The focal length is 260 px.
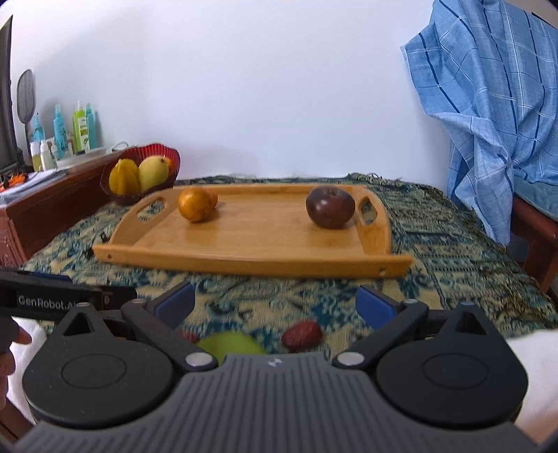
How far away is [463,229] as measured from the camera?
34.5 centimetres

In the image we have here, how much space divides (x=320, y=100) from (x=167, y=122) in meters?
0.470

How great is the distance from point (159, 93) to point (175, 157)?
28.3 centimetres

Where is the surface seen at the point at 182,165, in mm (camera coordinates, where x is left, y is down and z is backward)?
(299, -182, -780)

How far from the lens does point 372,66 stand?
58.2cm

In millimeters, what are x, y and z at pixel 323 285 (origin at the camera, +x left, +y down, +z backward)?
(-46, 62, -246)

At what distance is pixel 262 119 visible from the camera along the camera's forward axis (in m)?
0.692

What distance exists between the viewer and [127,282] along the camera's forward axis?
0.254m

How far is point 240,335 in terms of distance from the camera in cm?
14.5

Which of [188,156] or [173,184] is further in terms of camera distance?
[188,156]

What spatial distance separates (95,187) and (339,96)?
2.303 feet

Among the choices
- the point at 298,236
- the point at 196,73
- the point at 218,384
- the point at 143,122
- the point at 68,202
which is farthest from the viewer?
the point at 143,122

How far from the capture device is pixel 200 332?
0.199 m

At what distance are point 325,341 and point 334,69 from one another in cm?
67.0

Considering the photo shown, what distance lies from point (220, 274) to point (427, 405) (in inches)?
9.64

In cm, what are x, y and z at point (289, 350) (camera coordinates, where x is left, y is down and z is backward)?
(-1.0, 9.6, -17.9)

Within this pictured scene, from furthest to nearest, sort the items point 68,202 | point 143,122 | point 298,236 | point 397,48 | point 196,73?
1. point 143,122
2. point 196,73
3. point 397,48
4. point 68,202
5. point 298,236

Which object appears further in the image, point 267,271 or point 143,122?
point 143,122

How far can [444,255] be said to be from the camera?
0.276 m

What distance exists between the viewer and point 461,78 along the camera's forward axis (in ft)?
1.514

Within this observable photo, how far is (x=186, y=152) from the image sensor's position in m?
0.762

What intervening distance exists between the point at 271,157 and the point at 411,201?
0.415 m

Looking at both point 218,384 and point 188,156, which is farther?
point 188,156
